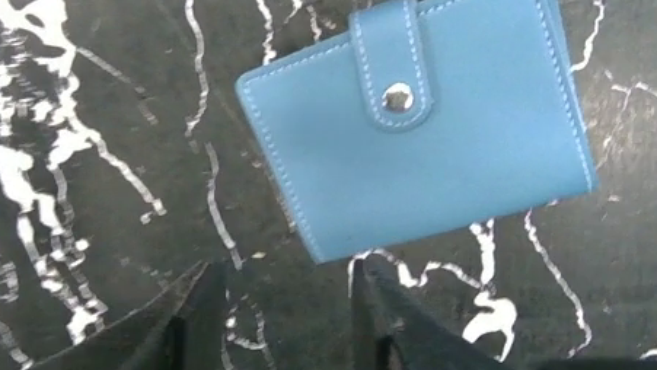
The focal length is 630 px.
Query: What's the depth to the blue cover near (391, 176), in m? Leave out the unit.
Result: 0.219
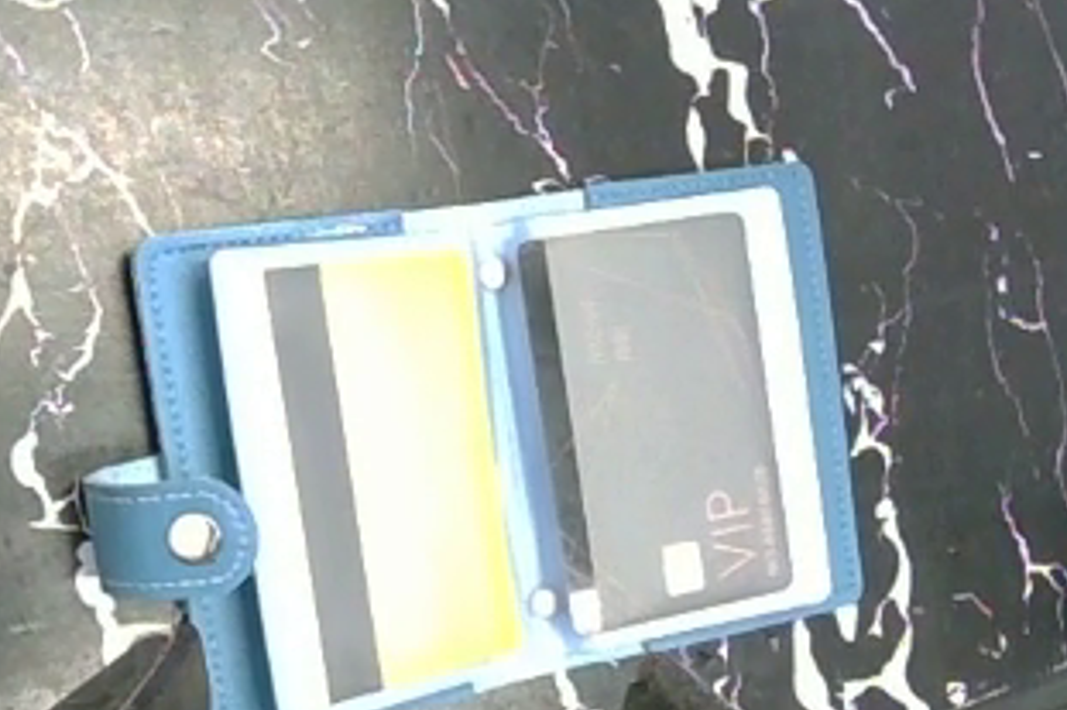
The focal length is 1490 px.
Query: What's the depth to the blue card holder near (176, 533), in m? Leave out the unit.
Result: 0.266
